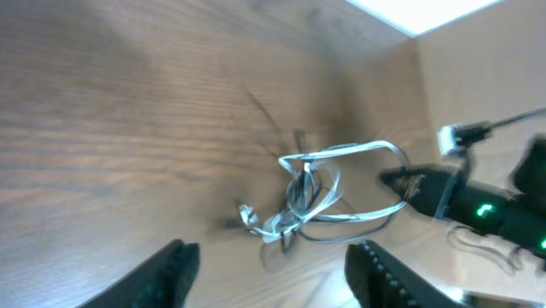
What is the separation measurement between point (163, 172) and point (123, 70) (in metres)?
0.111

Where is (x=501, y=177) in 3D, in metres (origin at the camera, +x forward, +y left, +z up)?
(0.785, -0.643, -0.066)

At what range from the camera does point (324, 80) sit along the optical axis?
0.526 meters

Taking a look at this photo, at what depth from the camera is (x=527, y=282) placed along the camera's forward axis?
2.504 ft

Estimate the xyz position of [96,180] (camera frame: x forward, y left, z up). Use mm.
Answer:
(258, 162, -24)

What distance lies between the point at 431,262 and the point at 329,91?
56.7cm

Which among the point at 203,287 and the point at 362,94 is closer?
the point at 203,287

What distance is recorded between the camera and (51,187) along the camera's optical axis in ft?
0.772

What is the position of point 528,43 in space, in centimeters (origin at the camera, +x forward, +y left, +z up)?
(72.0, -65.7, 28.5)

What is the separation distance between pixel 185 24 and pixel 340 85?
1.061 feet

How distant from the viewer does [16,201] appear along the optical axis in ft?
0.719

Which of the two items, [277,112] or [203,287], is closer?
[203,287]

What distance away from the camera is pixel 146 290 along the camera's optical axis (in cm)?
6.5

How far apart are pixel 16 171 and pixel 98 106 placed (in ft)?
0.273

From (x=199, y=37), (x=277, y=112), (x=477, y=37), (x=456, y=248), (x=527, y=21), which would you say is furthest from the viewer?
(x=456, y=248)

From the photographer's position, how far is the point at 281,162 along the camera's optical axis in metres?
0.421

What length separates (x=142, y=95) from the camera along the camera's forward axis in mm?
297

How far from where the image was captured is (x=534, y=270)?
75.0 centimetres

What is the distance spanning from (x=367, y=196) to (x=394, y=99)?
0.306 meters

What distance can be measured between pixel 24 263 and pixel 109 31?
0.721ft

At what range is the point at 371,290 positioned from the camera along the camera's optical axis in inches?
3.19

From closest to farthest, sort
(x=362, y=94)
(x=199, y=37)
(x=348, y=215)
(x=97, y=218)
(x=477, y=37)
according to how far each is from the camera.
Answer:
(x=97, y=218)
(x=199, y=37)
(x=348, y=215)
(x=362, y=94)
(x=477, y=37)

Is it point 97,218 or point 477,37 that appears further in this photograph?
point 477,37
